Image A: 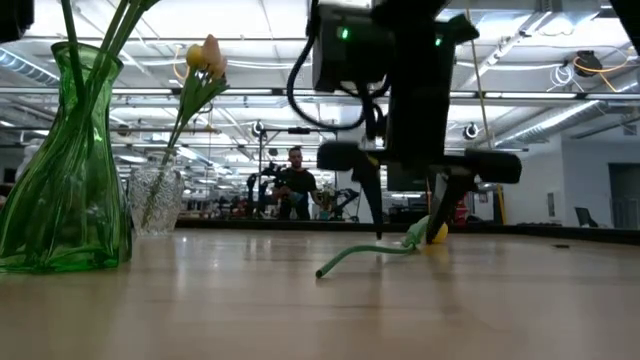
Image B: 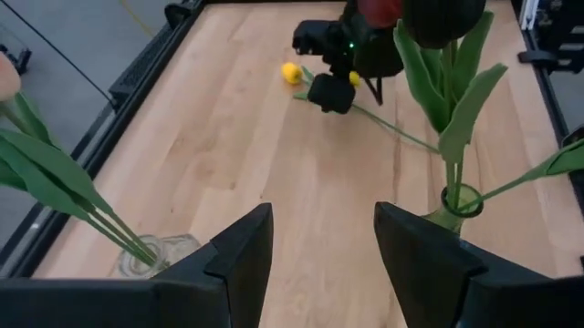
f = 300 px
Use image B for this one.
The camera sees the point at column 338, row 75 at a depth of 41.6 cm.
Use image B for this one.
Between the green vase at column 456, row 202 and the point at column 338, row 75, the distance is 23.6 cm.
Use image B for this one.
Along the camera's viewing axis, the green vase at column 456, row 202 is 27.0 cm out.
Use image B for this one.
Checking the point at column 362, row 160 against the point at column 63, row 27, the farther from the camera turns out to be the point at column 63, row 27.
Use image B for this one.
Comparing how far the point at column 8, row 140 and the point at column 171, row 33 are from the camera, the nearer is the point at column 8, row 140.
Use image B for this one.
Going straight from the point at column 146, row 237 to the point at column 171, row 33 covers 63.5 cm.
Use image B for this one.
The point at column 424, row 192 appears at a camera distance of 42.1 cm.
